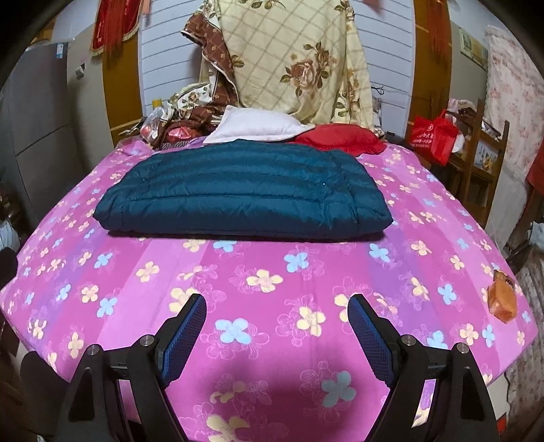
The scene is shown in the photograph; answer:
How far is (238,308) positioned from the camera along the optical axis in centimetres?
24.2

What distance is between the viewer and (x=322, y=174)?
1.156 feet

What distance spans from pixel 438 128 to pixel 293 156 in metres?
1.120

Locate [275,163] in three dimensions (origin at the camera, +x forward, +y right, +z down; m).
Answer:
(0.359, 0.002, -0.140)

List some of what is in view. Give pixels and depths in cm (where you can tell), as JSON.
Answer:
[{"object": "folded dark teal quilted jacket", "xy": [245, 193], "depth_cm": 30.3}, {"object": "red cushion", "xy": [340, 137], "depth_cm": 67.4}, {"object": "cream floral quilt", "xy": [292, 57]}, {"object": "orange packet", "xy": [503, 299]}, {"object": "white pillow", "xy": [258, 127], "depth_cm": 73.5}]

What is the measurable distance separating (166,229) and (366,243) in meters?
0.336

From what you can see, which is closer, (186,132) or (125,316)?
(125,316)

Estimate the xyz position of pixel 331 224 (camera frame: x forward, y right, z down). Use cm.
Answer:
(30.3, 8.5, -2.5)

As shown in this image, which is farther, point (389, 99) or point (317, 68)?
point (389, 99)

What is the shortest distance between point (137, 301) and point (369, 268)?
338 millimetres

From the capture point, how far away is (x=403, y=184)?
1.725 feet

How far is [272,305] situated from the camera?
0.246 meters

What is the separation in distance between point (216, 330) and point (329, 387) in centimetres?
14.0

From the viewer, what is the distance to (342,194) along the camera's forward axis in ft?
1.031

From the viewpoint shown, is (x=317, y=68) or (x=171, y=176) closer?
(x=171, y=176)

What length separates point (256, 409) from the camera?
0.153 metres

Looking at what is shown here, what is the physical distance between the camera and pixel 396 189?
49.5 centimetres

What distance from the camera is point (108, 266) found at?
0.908 feet
